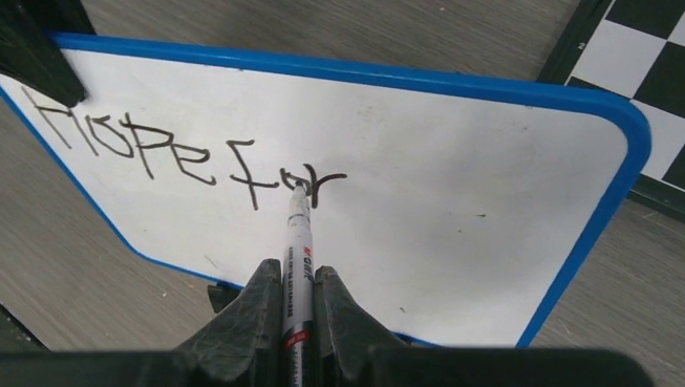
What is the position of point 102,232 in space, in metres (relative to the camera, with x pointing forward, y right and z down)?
(0.406, -0.224, 0.036)

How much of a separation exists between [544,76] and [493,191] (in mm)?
149

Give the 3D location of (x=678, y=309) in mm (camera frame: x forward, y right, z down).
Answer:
(286, 204, 71)

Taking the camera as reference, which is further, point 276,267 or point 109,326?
point 109,326

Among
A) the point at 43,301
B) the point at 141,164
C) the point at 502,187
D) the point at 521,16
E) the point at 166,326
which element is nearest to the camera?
the point at 502,187

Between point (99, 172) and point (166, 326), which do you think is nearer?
point (99, 172)

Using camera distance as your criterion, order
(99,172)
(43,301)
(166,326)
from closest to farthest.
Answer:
(99,172) → (166,326) → (43,301)

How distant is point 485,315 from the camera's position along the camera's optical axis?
0.813ft

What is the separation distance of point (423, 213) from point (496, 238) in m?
0.033

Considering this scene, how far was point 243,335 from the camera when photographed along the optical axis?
0.277ft

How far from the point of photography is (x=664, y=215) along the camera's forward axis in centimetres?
29.0

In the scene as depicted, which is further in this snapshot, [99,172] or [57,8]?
[99,172]

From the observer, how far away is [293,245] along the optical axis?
14.2cm

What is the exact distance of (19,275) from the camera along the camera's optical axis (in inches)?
17.11

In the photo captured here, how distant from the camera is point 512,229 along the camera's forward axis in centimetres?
19.0

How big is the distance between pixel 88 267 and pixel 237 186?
0.872 ft

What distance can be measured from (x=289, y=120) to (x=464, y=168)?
0.071m

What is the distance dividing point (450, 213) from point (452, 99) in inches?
2.36

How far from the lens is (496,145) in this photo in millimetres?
161

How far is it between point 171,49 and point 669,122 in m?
0.270

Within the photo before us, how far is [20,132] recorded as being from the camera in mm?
434

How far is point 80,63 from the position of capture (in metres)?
0.196

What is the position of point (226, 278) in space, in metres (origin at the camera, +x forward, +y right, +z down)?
(0.336, -0.089, 0.065)
